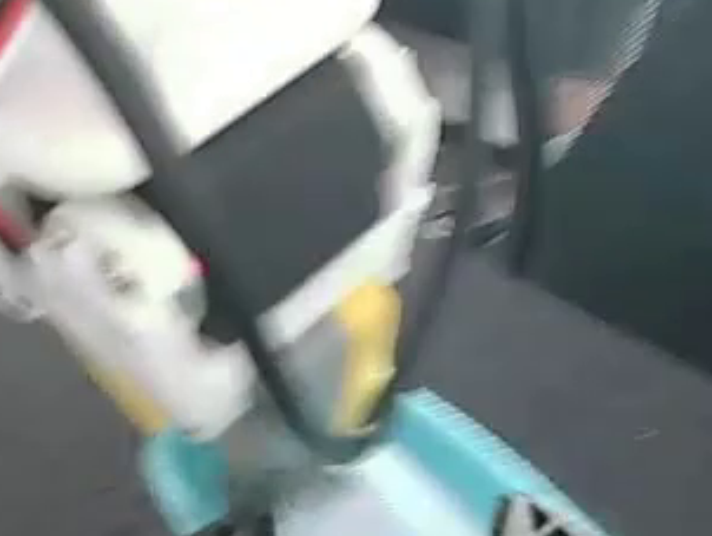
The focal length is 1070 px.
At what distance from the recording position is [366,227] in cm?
21.3

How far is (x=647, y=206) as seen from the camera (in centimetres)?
77.2

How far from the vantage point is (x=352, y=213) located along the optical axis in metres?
0.209

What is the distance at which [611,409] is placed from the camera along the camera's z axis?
46.5cm

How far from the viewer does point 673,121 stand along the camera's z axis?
2.440ft

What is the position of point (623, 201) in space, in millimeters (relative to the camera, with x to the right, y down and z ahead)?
(196, -48, 786)

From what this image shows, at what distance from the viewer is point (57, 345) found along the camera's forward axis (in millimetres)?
479

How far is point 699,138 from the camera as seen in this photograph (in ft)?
2.409

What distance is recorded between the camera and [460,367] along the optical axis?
488 mm

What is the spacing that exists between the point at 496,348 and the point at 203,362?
323 mm

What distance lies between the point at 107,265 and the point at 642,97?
2.068 feet

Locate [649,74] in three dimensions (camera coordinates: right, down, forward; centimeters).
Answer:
(20.2, -13.3, 74.9)

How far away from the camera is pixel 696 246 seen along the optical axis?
75.2 cm

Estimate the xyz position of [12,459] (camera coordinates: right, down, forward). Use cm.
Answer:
(-13.2, 7.3, 40.7)
